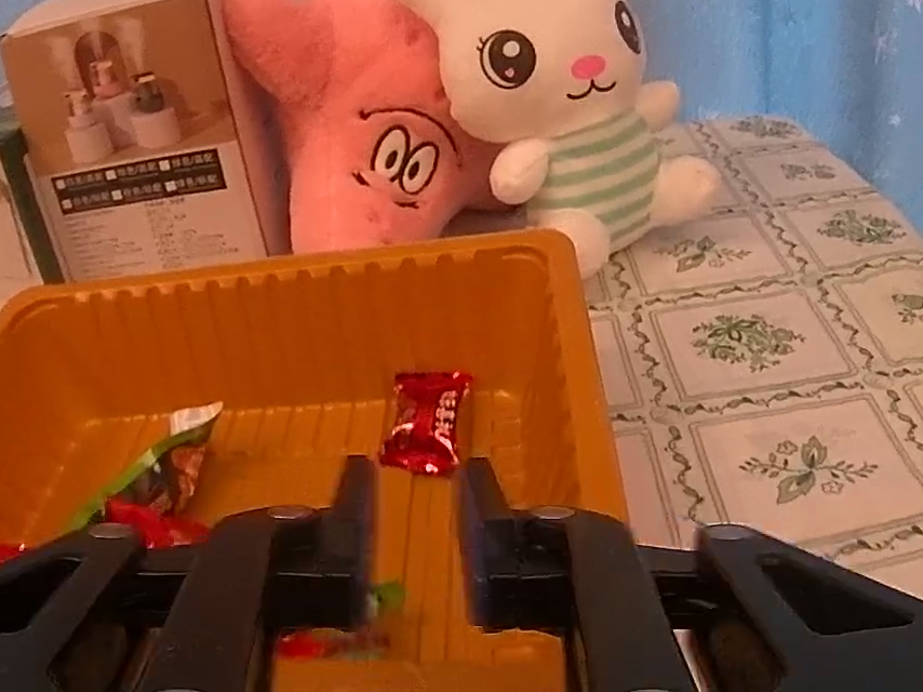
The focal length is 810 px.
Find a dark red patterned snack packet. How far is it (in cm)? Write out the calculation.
Position in the image: (425, 440)
Edges: (394, 416), (460, 425)
Span in pixels = √((460 − 394)² + (425 − 416)²) = 67 px
Actual span ≈ 2.7 cm
Distance from the camera = focal length × actual span / span in pixels = 810 × 2.7 / 67 = 32.6 cm
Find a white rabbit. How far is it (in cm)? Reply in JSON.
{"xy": [538, 54], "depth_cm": 39.2}
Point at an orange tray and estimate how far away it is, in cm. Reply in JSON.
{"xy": [77, 376], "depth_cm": 38.0}
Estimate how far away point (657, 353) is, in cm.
36.8
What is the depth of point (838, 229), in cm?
43.0
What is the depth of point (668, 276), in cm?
42.2
